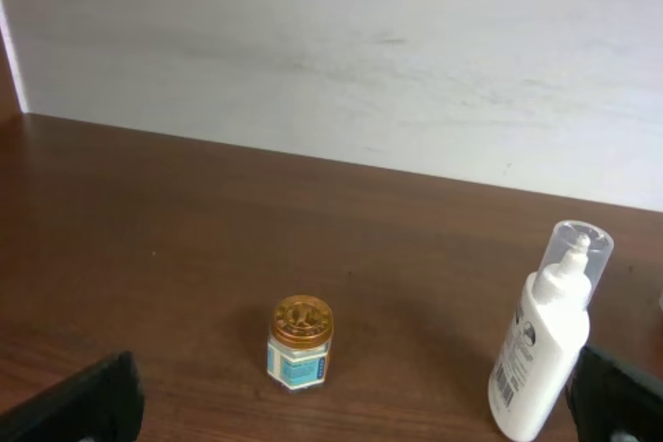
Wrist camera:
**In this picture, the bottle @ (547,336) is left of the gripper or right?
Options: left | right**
right

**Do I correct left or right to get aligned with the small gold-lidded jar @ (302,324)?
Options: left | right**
left

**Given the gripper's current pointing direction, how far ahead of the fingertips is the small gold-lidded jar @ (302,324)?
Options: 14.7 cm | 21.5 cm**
14.7 cm

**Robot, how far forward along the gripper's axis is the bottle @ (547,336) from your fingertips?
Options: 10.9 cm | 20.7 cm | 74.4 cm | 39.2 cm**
10.9 cm

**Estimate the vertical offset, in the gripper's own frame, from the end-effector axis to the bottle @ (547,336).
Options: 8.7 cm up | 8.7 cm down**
8.7 cm down

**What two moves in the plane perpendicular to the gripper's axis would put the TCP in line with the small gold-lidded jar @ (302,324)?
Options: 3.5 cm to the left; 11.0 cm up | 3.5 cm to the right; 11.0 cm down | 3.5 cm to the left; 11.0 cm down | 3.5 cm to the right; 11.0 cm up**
3.5 cm to the left; 11.0 cm down

